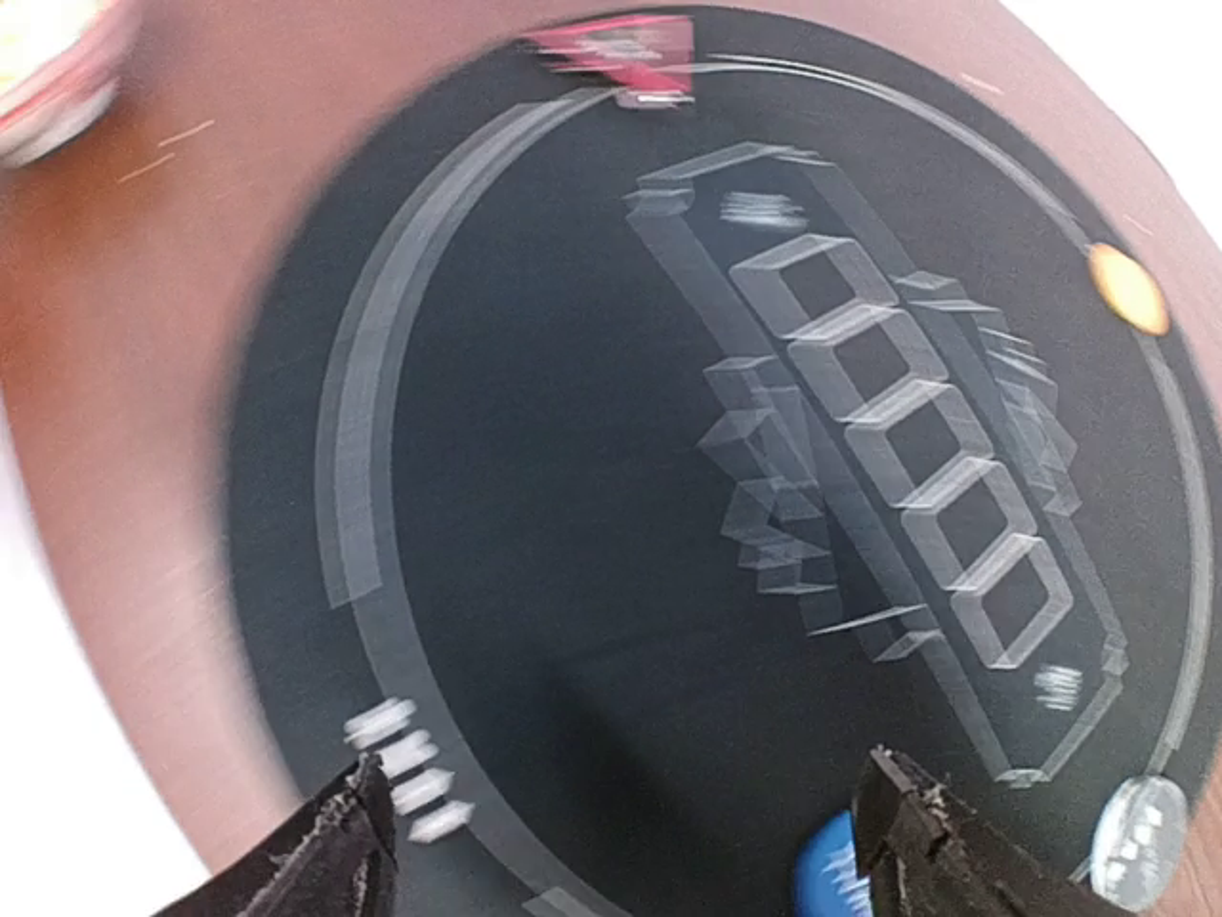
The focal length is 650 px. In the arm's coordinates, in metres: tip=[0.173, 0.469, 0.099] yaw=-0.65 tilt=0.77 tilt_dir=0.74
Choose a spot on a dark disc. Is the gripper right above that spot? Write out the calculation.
Dark disc: pixel (715, 447)
Spot straight below the gripper: (580, 747)
Gap right in the picture ≈ 0.043 m
Gap up in the picture ≈ 0.090 m
Picture right, in the arm's axes = (cos(yaw), sin(yaw)) = (cos(-0.65), sin(-0.65)) = (0.796, -0.605)
Picture up, in the arm's axes = (-sin(yaw), cos(yaw)) = (0.605, 0.796)
Move = gap right × picture right + gap up × picture up = 0.043 × (0.796, -0.605) + 0.090 × (0.605, 0.796) = (0.089, 0.046) m
Target = tip + move = (0.173, 0.469) + (0.089, 0.046) = (0.262, 0.515) m
Length of the move = √(0.089² + 0.046²) = 0.100 m
Lined up (within 0.02 m)? 0.100 ≥ 0.02, so no
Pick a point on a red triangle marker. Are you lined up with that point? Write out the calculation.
Red triangle marker: pixel (642, 52)
Spot straight below the gripper: (580, 747)
Gap right in the picture ≈ 0.024 m
Gap up in the picture ≈ 0.277 m
Picture right, in the arm's axes = (cos(yaw), sin(yaw)) = (cos(-0.65), sin(-0.65)) = (0.796, -0.605)
Picture up, in the arm's axes = (-sin(yaw), cos(yaw)) = (0.605, 0.796)
Move = gap right × picture right + gap up × picture up = 0.024 × (0.796, -0.605) + 0.277 × (0.605, 0.796) = (0.187, 0.206) m
Target = tip + move = (0.173, 0.469) + (0.187, 0.206) = (0.360, 0.675) m
Length of the move = √(0.187² + 0.206²) = 0.278 m
Lined up (within 0.02 m)? 0.278 ≥ 0.02, so no
